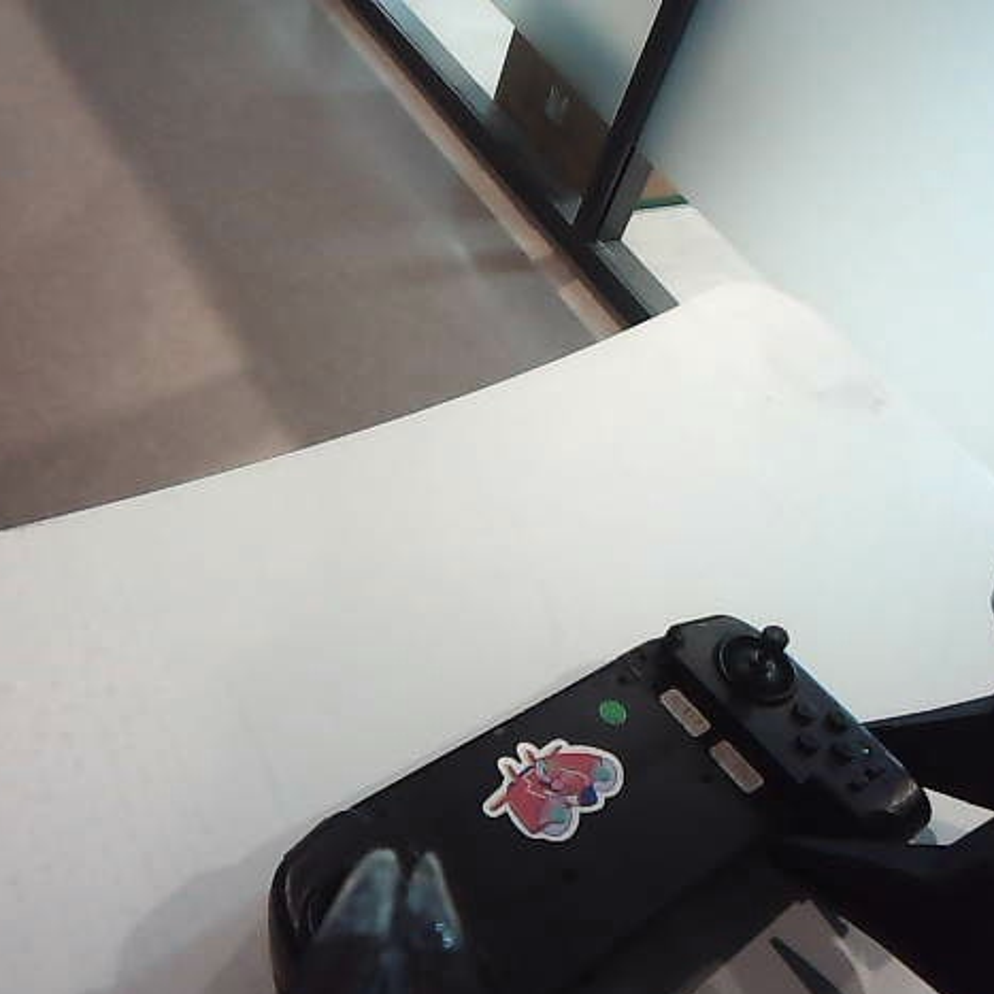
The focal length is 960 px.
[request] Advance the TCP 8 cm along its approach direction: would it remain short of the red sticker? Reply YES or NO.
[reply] YES
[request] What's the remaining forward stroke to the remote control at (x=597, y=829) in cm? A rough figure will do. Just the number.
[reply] 16
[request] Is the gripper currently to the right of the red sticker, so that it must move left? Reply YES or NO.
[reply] NO
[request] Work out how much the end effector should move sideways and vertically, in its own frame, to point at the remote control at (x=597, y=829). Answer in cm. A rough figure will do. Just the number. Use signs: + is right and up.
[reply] 4, -16
